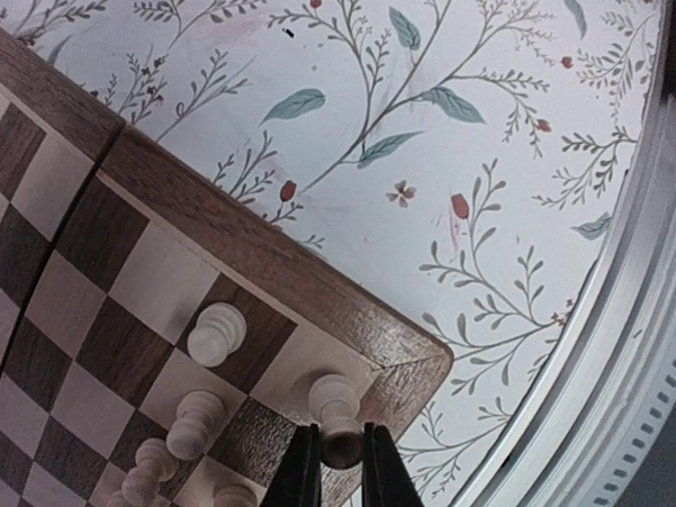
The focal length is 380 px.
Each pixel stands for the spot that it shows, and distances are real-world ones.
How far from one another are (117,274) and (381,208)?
10.1 centimetres

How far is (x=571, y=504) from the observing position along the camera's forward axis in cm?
16.4

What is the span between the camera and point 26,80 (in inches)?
4.25

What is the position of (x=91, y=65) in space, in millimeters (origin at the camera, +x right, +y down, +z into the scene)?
(-112, -84, 134)

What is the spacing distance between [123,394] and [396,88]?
0.16 metres

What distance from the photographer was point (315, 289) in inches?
4.83

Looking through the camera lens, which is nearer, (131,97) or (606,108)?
(131,97)

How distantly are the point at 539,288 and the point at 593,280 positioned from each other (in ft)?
0.12

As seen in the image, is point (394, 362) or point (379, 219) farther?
point (379, 219)

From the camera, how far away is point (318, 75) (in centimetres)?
14.5

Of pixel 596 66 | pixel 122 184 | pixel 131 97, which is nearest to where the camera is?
pixel 122 184

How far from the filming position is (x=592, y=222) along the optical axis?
16.0 centimetres

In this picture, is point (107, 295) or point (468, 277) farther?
point (468, 277)

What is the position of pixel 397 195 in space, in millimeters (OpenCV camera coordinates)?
(24, -23, 150)

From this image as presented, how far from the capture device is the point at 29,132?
10.9 centimetres

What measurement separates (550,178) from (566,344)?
80mm

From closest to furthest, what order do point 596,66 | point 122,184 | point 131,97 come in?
point 122,184, point 131,97, point 596,66

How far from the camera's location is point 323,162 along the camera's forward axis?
14.6 cm

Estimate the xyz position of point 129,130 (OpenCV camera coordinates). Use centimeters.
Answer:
(-7.2, -4.2, 11.4)

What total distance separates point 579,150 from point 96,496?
0.27 meters

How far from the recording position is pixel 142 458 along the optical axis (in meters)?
0.11

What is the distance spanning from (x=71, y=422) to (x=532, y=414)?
0.669ft

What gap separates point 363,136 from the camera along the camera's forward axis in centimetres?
14.8
